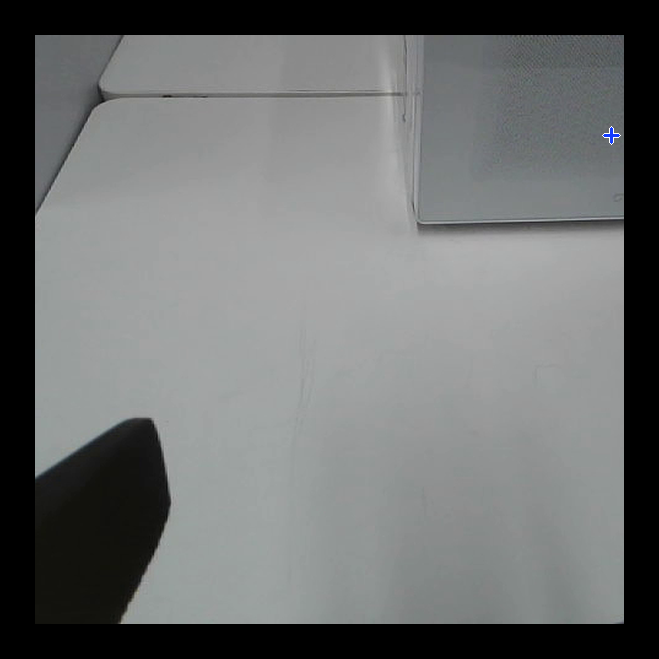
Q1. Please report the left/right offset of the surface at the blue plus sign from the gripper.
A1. 163mm right

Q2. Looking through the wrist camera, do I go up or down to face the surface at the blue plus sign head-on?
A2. up

